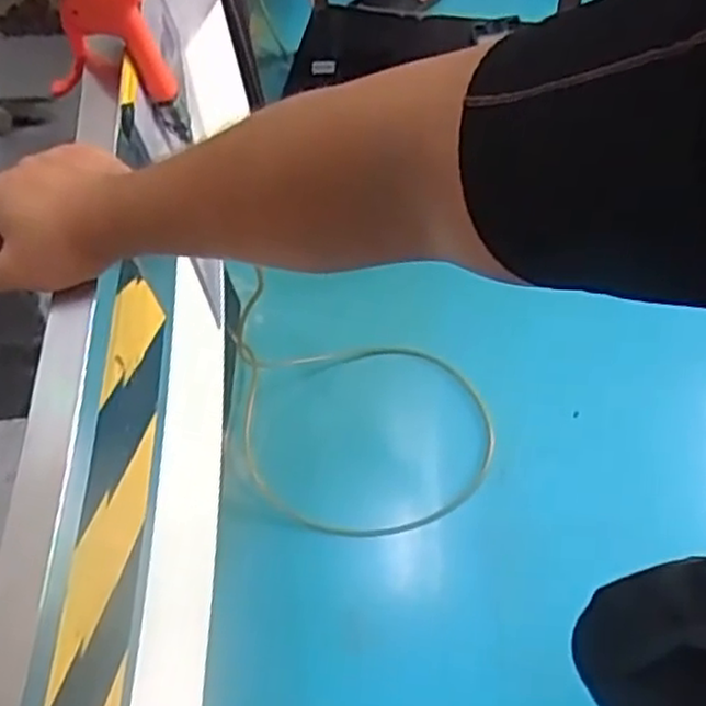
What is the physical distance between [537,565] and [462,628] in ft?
0.512

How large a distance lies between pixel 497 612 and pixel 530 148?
1085 mm

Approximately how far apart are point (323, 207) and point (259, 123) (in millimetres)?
55

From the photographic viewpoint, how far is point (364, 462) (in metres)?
2.048

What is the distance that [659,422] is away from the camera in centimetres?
112.8

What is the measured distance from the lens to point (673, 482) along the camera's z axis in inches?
45.65

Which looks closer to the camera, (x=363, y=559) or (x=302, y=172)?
(x=302, y=172)

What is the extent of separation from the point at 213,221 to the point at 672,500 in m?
0.967

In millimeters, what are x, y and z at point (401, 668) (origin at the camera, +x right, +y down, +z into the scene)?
(77, 486, 1248)

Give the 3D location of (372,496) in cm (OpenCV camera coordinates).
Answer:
(5.2, 37.2, 210.6)

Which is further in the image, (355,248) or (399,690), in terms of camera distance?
(399,690)

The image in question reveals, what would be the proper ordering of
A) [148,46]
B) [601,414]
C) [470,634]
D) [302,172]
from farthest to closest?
[470,634] → [601,414] → [148,46] → [302,172]

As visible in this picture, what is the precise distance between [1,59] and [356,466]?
1.253m

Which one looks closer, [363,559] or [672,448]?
[672,448]

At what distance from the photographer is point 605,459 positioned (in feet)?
3.831

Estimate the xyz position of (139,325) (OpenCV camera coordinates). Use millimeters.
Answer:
(-147, -19, 564)

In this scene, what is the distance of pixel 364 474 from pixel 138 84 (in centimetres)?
154.0

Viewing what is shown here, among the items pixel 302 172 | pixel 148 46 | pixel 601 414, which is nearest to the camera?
pixel 302 172

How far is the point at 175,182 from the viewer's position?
42.2 cm

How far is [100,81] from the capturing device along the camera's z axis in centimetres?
62.7

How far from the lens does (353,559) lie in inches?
52.10

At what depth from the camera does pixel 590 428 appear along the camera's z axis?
1152 millimetres

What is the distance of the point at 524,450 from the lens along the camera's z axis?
1.190 m
